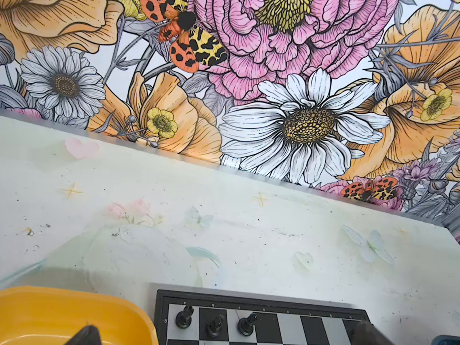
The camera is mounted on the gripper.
Imagine arms parked at each side of the frame. Which arm, right or left, would need to stretch more to reach the yellow tray located at (2,335)?
right
Because of the yellow tray located at (2,335), which side of the frame is the risky lane, left or right?
left
